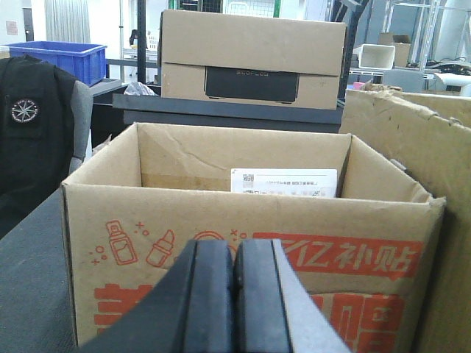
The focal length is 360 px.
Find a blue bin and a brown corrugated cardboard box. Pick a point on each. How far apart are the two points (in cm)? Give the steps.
Blue bin: at (81, 59), depth ≈ 164.9 cm
Brown corrugated cardboard box: at (151, 194), depth ≈ 20.1 cm
Gap across the image ≈ 78.0 cm
Depth gap = 164.9 − 20.1 = 144.8 cm
Distance = √(gap across the image² + depth gap²) = √(78.0² + 144.8²) = 164.5 cm
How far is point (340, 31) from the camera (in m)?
0.931
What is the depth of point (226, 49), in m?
1.009
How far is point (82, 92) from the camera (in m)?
1.213
